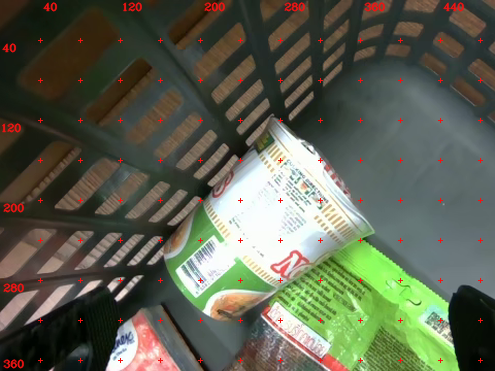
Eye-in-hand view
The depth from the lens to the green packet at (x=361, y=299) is 235 mm.
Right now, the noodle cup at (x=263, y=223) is 88 mm from the gripper tips.
